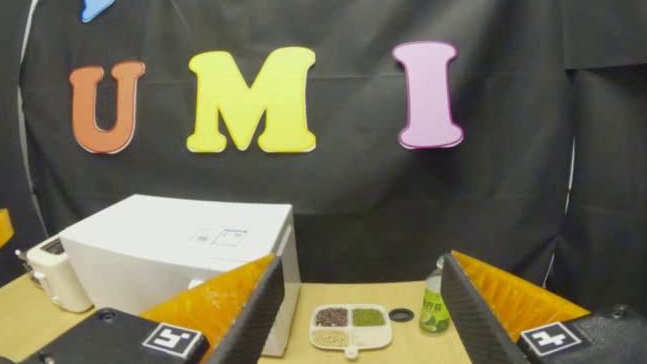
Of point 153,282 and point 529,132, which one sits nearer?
point 153,282

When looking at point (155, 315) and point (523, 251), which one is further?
point (523, 251)

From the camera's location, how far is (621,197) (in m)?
0.531

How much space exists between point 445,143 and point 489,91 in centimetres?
20.9

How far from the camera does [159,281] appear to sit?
1.504 feet

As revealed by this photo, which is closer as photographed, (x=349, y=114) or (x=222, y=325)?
(x=222, y=325)

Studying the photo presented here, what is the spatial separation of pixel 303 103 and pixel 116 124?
57.3 centimetres

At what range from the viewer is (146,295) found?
18.55 inches

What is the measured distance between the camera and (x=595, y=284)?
1.990ft

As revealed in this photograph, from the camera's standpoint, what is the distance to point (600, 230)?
24.01 inches

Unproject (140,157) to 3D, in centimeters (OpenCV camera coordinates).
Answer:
(-52.7, -5.9, 80.6)

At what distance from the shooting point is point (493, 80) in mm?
740

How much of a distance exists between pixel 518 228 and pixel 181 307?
0.969m

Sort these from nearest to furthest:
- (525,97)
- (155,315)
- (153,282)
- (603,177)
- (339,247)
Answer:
(155,315) → (153,282) → (603,177) → (525,97) → (339,247)

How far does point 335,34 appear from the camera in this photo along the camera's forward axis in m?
0.790

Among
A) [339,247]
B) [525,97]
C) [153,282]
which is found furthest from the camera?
[339,247]

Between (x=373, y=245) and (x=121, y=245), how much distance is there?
2.196 ft

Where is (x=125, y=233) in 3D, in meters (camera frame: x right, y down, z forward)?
(-0.384, 0.128, 0.527)

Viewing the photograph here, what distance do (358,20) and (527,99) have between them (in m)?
0.544

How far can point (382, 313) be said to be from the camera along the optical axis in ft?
2.108

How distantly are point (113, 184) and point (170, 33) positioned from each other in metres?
0.536

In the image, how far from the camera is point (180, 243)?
1.686ft

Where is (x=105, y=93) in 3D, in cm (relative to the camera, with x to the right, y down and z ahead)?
(-65.0, -25.8, 74.0)
